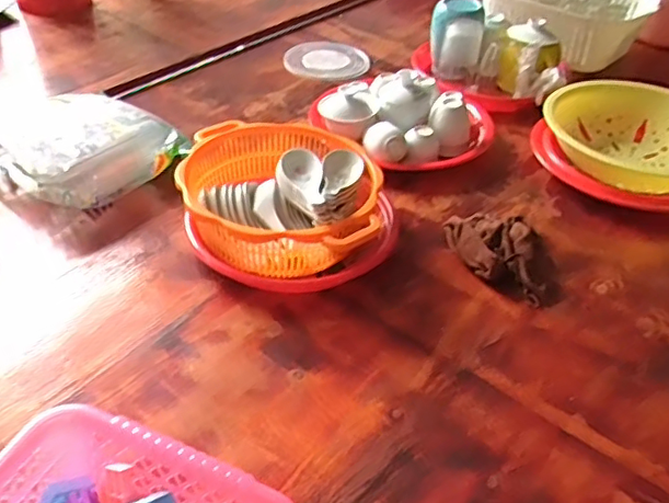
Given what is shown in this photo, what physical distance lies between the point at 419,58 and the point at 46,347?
768 millimetres

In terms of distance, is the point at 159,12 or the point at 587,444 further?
the point at 159,12

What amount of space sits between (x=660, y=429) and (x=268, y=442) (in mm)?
354

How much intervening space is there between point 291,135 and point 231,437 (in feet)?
1.34

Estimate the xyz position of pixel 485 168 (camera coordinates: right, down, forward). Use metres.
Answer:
(0.208, -0.114, 0.879)

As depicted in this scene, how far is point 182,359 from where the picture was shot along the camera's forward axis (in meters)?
0.59

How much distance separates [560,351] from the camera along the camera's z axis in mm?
625

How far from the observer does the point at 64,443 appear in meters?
0.45

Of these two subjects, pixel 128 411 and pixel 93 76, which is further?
pixel 93 76

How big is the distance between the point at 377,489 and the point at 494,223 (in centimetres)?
34.3

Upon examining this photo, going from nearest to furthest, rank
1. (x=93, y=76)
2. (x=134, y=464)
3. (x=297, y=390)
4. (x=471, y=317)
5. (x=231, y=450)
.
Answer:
(x=134, y=464) < (x=231, y=450) < (x=297, y=390) < (x=471, y=317) < (x=93, y=76)

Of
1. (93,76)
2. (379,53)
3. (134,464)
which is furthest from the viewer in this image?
(379,53)

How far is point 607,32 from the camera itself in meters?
1.04

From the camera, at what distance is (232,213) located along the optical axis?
69.9 centimetres

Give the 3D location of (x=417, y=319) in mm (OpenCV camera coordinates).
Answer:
(86, 70, 647)

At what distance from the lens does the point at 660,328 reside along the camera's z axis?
26.05 inches

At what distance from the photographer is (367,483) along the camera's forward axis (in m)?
0.50

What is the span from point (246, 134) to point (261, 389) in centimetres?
34.6

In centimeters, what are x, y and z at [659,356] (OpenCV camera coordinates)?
(32.5, 10.6, 63.2)

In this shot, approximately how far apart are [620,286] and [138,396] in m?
0.51

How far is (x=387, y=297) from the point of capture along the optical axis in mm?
674

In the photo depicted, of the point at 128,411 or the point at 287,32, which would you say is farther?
the point at 287,32

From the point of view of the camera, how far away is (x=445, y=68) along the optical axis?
1029mm
